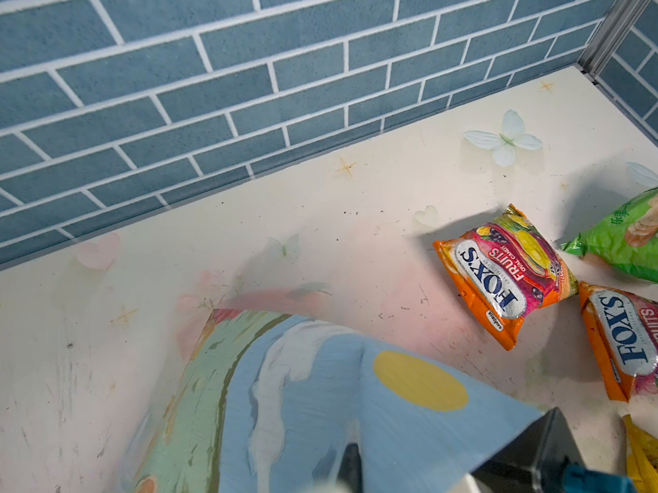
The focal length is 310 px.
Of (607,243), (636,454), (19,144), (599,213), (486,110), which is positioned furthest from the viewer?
(486,110)

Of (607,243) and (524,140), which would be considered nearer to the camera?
(607,243)

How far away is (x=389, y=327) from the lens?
1.162ft

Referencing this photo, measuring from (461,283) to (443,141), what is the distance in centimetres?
23.9

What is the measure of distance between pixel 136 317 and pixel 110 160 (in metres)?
0.172

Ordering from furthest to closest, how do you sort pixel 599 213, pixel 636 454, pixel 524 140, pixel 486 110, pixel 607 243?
pixel 486 110
pixel 524 140
pixel 599 213
pixel 607 243
pixel 636 454

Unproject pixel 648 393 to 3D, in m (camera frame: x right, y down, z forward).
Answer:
(0.318, 0.135, 0.266)

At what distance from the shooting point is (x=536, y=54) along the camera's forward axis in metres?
0.523

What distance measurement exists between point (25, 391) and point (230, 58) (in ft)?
1.300

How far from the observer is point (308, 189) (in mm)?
454

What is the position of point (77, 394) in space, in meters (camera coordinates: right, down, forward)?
(-0.267, 0.149, 0.352)

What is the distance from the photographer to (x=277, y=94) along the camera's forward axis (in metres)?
0.408

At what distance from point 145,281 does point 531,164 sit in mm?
551

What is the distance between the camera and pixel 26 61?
1.002 feet

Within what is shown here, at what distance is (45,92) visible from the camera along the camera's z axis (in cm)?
32.7

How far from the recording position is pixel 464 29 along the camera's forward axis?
1.414 feet

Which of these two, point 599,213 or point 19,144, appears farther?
point 599,213

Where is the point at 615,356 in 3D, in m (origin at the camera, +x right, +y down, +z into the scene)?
(0.288, 0.103, 0.275)

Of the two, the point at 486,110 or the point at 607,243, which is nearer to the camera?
the point at 607,243

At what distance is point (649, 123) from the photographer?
51.7 centimetres

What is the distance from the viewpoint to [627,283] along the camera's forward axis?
35.6cm

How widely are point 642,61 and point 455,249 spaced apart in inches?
20.44

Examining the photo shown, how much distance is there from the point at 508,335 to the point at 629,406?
15.7 cm
